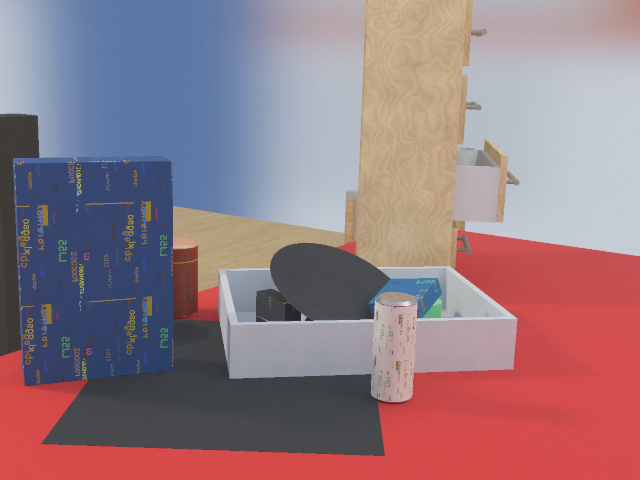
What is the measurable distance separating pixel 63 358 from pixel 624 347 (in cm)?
83.1

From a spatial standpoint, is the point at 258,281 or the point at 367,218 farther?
the point at 367,218

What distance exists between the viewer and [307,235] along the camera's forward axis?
20.786ft

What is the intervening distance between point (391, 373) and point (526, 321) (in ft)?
1.497

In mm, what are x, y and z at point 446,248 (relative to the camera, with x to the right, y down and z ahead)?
(224, 15, 1506)

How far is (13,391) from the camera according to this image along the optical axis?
1074 millimetres

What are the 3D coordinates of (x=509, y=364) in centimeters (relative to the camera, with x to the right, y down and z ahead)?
(26.8, 17.6, 120.4)

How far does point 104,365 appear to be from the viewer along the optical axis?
1.123m

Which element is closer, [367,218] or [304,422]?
[304,422]

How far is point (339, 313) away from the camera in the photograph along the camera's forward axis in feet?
4.101

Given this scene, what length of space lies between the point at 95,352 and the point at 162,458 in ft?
0.837

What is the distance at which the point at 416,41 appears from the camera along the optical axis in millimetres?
1437

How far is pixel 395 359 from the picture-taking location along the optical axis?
1.054m

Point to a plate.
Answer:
[326,281]

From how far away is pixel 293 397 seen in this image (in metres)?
1.083

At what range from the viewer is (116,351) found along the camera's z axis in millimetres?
1125

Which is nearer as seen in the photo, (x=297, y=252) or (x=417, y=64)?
(x=297, y=252)

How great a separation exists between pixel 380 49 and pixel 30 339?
0.746 meters
